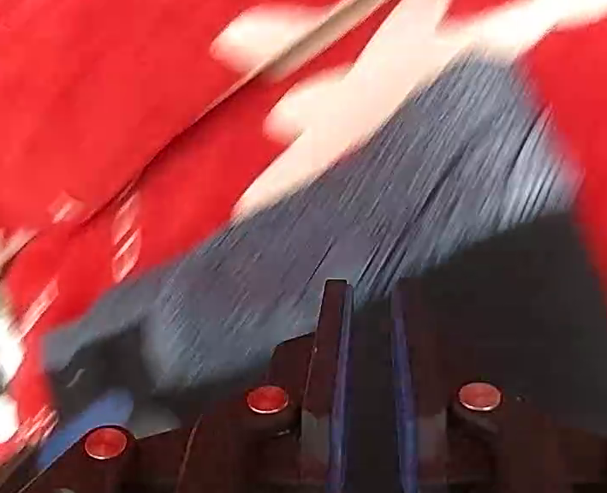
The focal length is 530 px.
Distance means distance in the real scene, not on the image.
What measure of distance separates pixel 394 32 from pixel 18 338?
688mm

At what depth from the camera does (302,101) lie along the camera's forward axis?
289 mm

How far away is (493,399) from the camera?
8.0 centimetres

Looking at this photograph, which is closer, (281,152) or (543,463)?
(543,463)

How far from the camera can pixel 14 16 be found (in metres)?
0.218

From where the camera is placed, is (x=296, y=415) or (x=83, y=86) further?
(x=83, y=86)

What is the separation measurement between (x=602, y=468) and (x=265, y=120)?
27.7cm

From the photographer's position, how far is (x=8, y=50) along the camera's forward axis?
23.9cm

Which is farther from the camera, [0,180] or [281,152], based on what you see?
[0,180]

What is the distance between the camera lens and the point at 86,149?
0.339 meters

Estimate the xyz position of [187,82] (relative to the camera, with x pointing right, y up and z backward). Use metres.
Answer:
(-0.067, 0.091, -0.286)

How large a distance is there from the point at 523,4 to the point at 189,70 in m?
0.177

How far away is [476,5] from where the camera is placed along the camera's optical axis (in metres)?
0.210

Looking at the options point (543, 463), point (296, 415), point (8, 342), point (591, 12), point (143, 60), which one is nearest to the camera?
point (543, 463)

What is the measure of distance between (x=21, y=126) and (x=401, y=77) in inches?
9.54

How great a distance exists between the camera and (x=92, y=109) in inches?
11.65

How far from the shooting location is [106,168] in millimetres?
367

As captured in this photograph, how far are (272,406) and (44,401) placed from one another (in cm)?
65.0

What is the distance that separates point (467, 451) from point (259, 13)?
0.223 m

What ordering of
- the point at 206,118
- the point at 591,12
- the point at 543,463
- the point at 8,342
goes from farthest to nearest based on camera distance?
the point at 8,342
the point at 206,118
the point at 591,12
the point at 543,463

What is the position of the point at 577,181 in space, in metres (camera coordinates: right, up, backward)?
(0.101, 0.022, -0.177)

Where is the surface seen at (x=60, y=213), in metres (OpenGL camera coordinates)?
(-0.224, 0.023, -0.450)

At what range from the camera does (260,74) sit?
318mm
